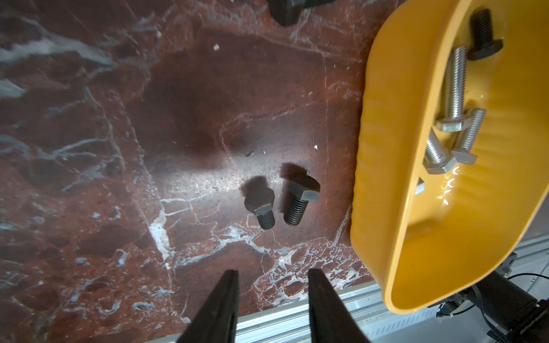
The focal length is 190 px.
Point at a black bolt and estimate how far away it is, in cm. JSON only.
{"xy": [487, 47], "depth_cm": 15.5}
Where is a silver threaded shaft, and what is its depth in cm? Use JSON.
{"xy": [458, 55], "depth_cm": 15.3}
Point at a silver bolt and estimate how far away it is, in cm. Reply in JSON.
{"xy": [466, 138], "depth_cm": 18.8}
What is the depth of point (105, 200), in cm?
12.9
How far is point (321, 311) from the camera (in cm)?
7.0
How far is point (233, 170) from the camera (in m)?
0.148
